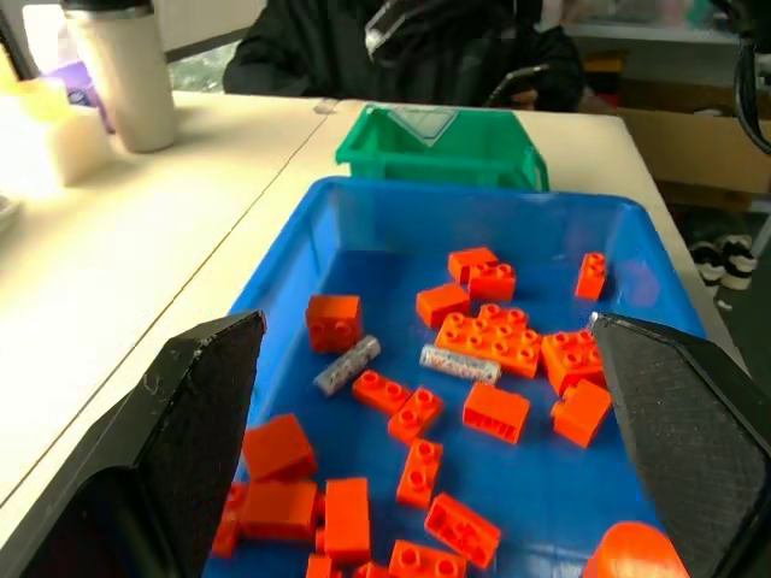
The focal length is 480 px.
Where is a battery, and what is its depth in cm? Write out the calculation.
Pixel: (453, 364)
Opposite edges: (420, 354), (501, 376)
Apparent size = √((501 − 420)² + (376 − 354)²) = 84 px
Actual size ≈ 4.6 cm
Depth = focal length × actual size ÷ apparent size = 480 × 4.6 ÷ 84 = 26.3 cm
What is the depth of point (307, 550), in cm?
19.9
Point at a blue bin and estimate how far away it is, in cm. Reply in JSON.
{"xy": [374, 240], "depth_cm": 36.9}
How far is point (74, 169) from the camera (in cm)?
47.9
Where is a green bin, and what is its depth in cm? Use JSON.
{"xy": [483, 147], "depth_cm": 45.0}
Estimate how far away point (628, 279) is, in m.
0.304
